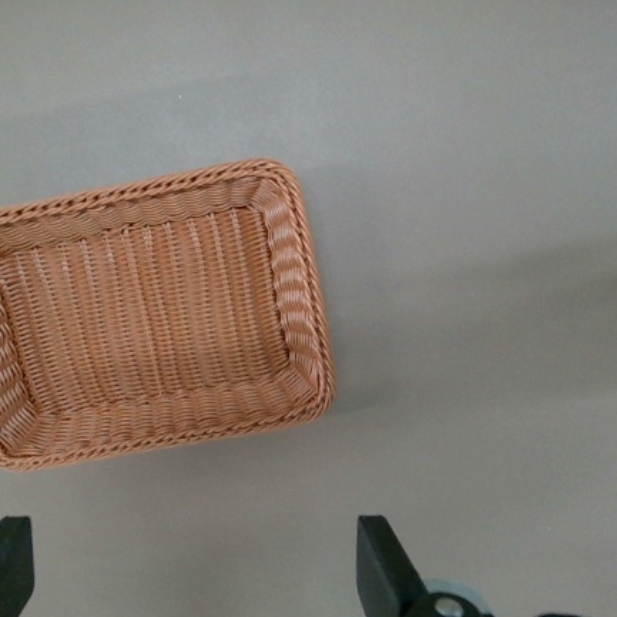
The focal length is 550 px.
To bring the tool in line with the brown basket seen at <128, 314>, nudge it left.
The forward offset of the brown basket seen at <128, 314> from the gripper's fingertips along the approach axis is 0.40 metres.
